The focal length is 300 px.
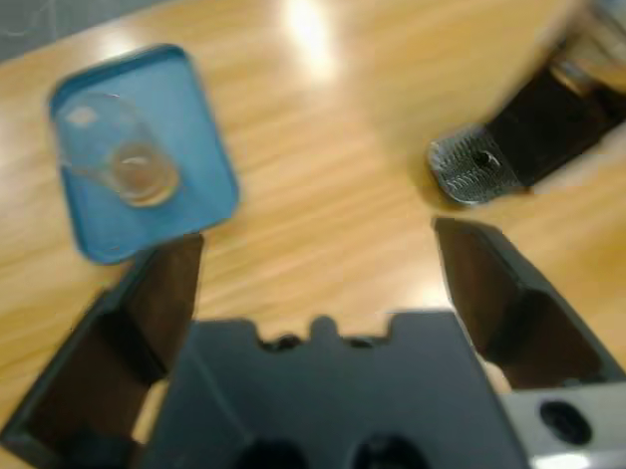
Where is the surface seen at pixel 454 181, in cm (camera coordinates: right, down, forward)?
(14.1, -5.2, 29.7)

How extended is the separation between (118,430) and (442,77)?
1.385ft

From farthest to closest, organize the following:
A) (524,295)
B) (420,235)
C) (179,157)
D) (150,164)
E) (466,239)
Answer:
(179,157), (420,235), (150,164), (466,239), (524,295)

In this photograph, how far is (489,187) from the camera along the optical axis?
0.295 m

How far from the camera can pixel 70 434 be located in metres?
0.056

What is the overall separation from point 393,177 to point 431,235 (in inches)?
2.92

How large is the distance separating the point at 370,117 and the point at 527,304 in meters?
0.312

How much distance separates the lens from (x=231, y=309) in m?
0.287

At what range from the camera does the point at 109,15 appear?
4.476 ft

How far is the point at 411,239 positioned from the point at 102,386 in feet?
0.930

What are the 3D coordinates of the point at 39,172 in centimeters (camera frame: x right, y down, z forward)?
(-30.2, -6.8, 33.1)

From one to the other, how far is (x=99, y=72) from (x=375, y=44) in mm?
330

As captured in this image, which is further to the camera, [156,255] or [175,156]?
[175,156]

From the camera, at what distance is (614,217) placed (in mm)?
309

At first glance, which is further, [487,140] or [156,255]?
[487,140]

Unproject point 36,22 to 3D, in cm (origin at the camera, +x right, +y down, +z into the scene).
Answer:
(-128.6, -98.9, 137.5)

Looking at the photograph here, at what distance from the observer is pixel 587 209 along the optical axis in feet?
1.021

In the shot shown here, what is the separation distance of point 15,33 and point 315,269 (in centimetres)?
200.5

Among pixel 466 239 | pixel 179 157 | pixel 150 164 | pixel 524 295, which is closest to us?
pixel 524 295

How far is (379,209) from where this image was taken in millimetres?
314

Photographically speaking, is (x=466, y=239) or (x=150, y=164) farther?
(x=150, y=164)

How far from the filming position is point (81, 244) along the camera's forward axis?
0.301 metres

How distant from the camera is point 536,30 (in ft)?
1.238
